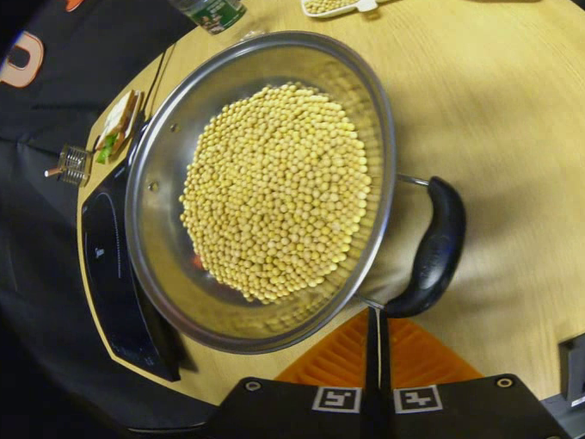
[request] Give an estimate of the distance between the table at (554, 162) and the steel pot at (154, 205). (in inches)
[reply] 13.8 inches.
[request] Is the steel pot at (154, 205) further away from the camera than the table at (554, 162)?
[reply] Yes.
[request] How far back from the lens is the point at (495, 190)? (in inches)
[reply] 5.5 inches.
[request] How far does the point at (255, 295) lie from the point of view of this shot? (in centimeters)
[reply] 21.6 centimeters.
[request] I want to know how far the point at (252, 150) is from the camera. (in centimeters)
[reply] 23.5 centimeters.
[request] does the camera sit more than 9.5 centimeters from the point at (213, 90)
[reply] Yes.
